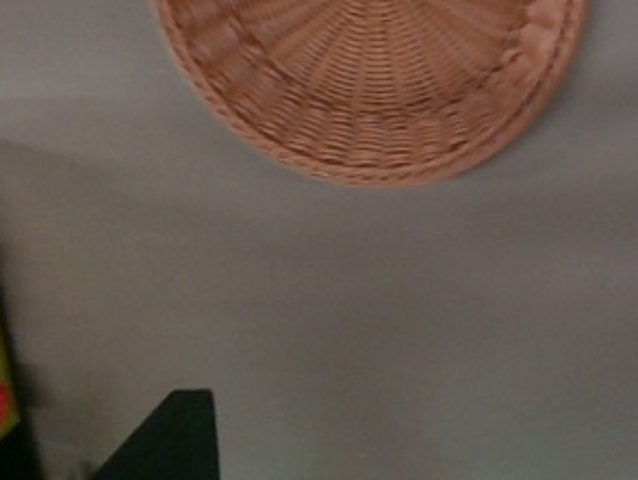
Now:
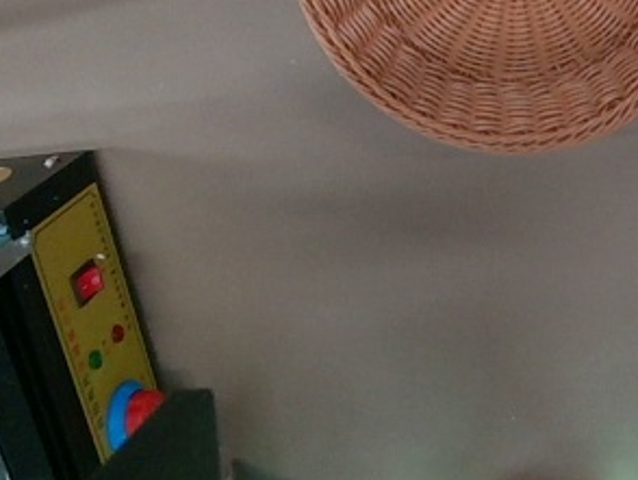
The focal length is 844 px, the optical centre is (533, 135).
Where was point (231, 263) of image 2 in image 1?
[92, 264]
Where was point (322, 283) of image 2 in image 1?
[179, 294]
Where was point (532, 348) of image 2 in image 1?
[383, 385]
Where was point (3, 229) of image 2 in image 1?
out of view
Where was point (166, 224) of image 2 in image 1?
[32, 218]
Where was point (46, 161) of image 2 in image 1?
out of view
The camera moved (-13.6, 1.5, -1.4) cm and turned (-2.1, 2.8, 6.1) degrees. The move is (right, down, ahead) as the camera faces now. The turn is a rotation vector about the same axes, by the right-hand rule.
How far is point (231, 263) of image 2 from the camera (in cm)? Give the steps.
Match in image 1: (92, 264)
Lens distortion: small
Without the rotation = (92, 264) rotated by (2.1, -2.8, -6.1) degrees = (56, 285)
Shift in x = 56 - 231 = -175 px
Pixels from centre = 56 - 533 = -477 px
Depth = (focal length × move right - pixels from centre × move ahead) / shift = (844 × (-13.6) - (-477) × (-1.4)) / (-175) = (-11478.4 - 667.8) / (-175) = -12146.2 / (-175) = 69.4 cm
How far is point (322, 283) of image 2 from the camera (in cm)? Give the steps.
Match in image 1: (179, 294)
Lens distortion: small
Without the rotation = (179, 294) rotated by (2.1, -2.8, -6.1) degrees = (150, 305)
Shift in x = 150 - 322 = -172 px
Pixels from centre = 150 - 533 = -383 px
Depth = (focal length × move right - pixels from centre × move ahead) / shift = (844 × (-13.6) - (-383) × (-1.4)) / (-172) = (-11478.4 - 536.2) / (-172) = -12014.6 / (-172) = 69.9 cm
